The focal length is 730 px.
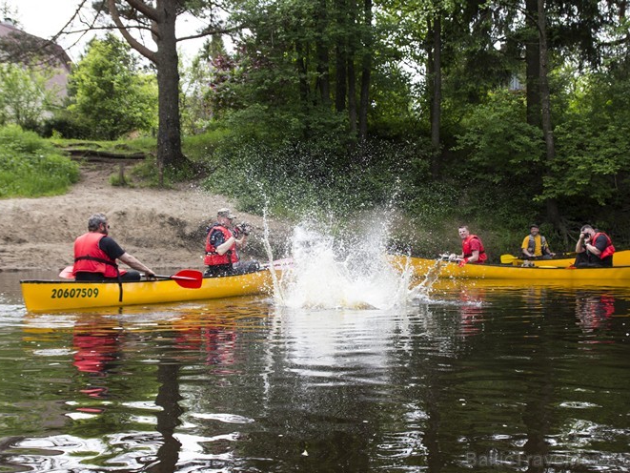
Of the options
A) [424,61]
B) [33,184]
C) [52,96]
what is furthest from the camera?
[52,96]

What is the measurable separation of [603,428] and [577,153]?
70.3 feet

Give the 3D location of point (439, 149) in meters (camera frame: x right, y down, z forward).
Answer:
(4.85, -3.39, 28.39)

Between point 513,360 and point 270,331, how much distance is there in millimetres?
3263

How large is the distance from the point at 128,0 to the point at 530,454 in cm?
2503

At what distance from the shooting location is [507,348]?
7.75 m

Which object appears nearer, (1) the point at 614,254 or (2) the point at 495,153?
(1) the point at 614,254

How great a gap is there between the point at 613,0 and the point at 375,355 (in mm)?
23396

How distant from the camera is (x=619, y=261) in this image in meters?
20.2

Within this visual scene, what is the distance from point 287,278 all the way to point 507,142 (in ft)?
44.5

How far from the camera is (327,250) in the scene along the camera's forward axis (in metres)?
12.8

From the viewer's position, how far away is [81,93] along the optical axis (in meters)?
34.6

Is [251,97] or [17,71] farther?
[17,71]

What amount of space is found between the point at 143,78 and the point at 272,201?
18.4 metres

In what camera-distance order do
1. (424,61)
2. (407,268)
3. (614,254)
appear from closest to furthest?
1. (407,268)
2. (614,254)
3. (424,61)

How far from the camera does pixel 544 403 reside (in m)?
5.31

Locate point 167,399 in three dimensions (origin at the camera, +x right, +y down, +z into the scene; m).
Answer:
(-1.11, 1.22, 5.50)

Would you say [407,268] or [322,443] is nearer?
[322,443]

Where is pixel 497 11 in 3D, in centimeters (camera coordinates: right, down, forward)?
(660, -810, 2633)

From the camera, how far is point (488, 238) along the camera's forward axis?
2576cm

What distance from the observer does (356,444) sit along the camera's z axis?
14.3 feet

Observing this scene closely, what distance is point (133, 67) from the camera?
38.1m

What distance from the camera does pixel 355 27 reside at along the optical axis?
2640 centimetres
